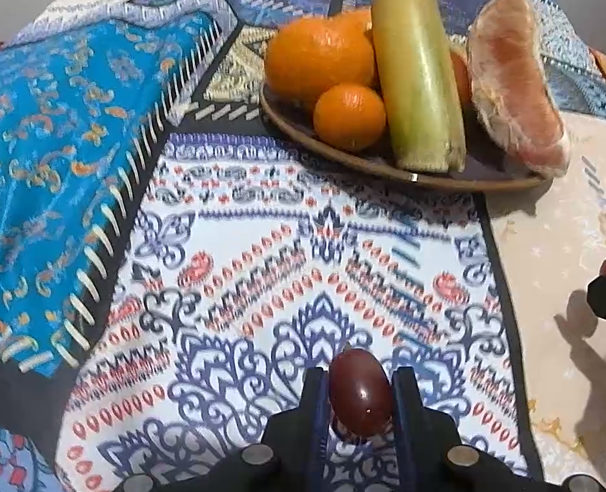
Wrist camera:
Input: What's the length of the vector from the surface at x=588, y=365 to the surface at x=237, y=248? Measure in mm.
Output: Approx. 163 mm.
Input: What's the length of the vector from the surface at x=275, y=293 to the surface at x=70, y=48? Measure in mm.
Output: Approx. 228 mm.
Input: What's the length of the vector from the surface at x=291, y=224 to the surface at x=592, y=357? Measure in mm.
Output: Approx. 150 mm.
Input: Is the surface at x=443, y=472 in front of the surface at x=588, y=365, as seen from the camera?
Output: Yes.
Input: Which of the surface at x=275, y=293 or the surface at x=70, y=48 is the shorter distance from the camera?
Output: The surface at x=275, y=293.
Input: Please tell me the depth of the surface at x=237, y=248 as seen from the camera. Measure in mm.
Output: Approx. 165 mm.
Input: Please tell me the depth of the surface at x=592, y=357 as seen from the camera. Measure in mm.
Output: Approx. 138 mm.
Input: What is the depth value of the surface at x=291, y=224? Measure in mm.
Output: Approx. 172 mm.
